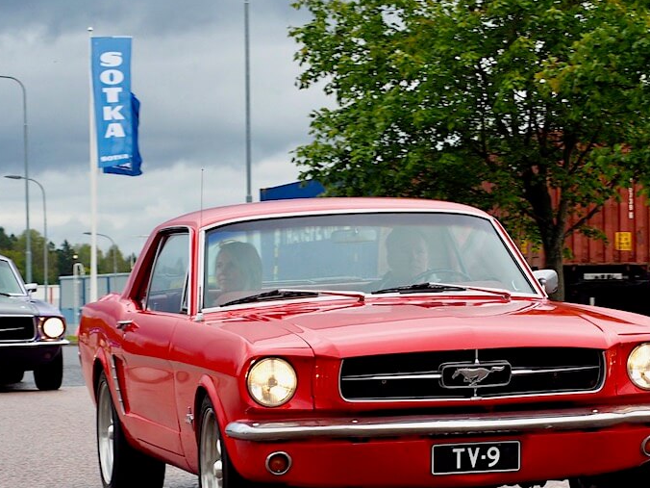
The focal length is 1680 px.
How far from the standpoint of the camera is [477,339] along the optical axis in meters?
6.54

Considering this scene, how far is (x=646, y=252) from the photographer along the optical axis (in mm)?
39174

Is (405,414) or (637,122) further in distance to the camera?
(637,122)

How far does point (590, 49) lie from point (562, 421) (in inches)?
980

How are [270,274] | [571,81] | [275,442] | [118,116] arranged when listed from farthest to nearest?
[118,116]
[571,81]
[270,274]
[275,442]

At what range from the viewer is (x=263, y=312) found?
24.1 feet

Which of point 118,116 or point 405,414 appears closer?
point 405,414

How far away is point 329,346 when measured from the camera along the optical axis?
645 centimetres

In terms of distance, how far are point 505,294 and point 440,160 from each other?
29.6 metres

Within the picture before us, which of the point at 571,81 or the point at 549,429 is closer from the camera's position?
the point at 549,429

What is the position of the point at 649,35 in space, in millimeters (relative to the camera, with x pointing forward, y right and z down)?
(29135, 5639, -3628)

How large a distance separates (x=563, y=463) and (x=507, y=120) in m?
32.2

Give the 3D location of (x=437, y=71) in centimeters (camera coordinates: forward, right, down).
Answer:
(3622, 241, -370)

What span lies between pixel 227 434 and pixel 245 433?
5.6 inches

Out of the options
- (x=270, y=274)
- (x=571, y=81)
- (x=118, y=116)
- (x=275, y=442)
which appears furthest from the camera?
(x=118, y=116)

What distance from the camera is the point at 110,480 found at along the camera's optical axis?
9127 millimetres

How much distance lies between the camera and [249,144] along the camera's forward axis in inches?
1569

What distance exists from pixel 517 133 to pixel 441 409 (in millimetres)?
32290

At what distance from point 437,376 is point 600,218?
3427 cm

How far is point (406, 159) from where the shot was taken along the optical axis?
1465 inches

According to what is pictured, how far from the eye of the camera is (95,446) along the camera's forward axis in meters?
12.5

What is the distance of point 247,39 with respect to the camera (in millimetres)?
39400

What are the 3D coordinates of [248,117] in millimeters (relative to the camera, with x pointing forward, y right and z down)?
(39983, -1807, -2981)
